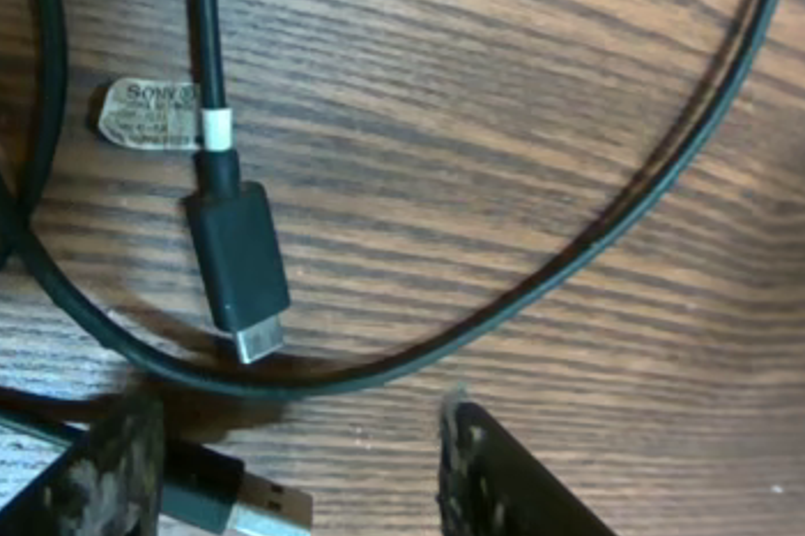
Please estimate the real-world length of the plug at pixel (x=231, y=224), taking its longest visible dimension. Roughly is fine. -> 3 cm.
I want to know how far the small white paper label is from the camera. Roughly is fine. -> 11 cm.
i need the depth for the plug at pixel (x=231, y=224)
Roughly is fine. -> 11 cm.
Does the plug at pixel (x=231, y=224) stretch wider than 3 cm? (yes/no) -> No.
